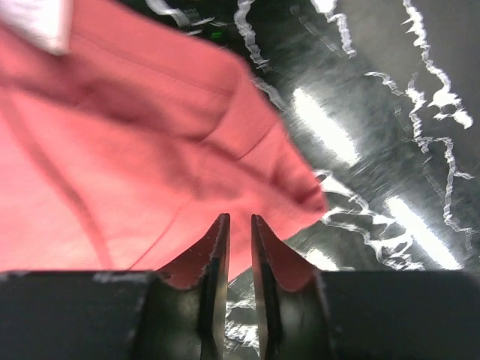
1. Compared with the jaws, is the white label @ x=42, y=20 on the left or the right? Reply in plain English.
Compared with the jaws, the white label @ x=42, y=20 is off to the left.
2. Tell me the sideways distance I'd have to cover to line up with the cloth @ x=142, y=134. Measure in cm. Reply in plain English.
The side-to-side move that centers the gripper on the cloth @ x=142, y=134 is 4.6 centimeters left.
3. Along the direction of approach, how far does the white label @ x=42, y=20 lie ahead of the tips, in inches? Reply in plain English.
The approach depth from the fingertips to the white label @ x=42, y=20 is about 2.0 inches.
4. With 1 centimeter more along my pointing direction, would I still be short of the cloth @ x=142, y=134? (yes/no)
yes
